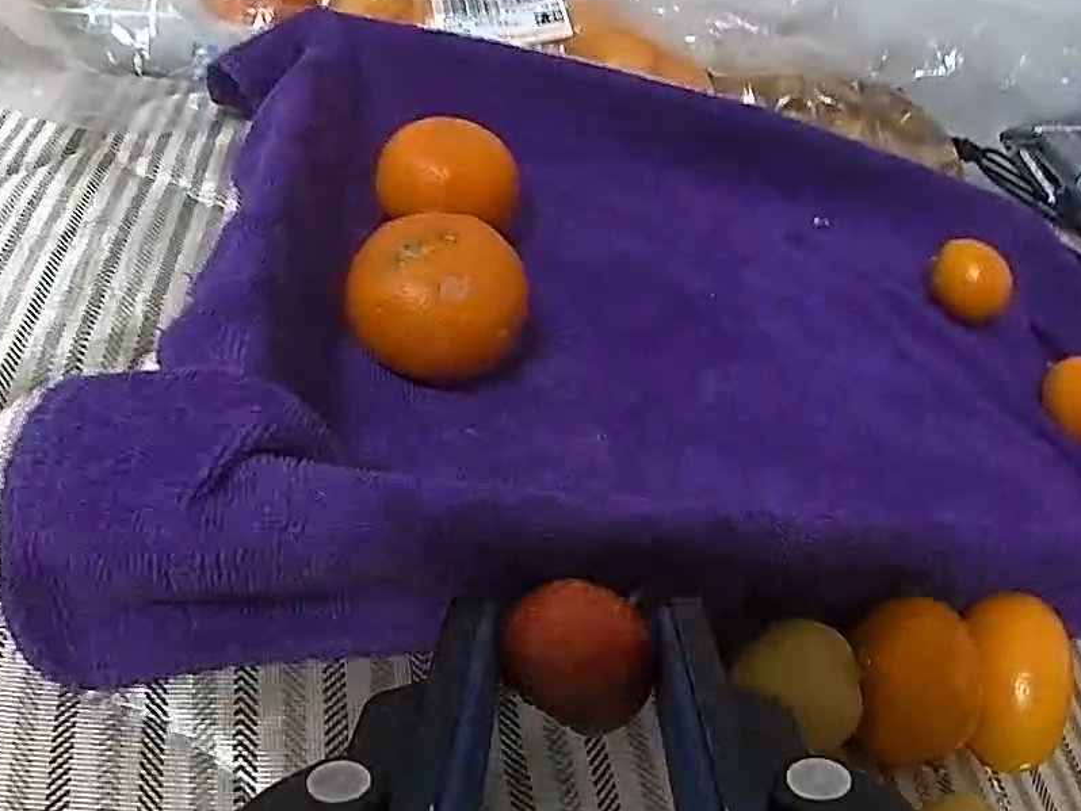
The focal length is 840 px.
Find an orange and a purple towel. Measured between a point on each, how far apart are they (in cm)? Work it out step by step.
Orange: at (432, 286), depth ≈ 17.4 cm
Purple towel: at (740, 402), depth ≈ 22.3 cm
Difference across the image ≈ 7.9 cm
Depth difference = 22.3 − 17.4 = 4.9 cm
Straight-line distance = √(difference across the image² + depth difference²) = √(7.9² + 4.9²) = 9.3 cm
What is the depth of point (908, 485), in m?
0.220
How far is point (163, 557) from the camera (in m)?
0.110
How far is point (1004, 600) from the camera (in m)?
0.165
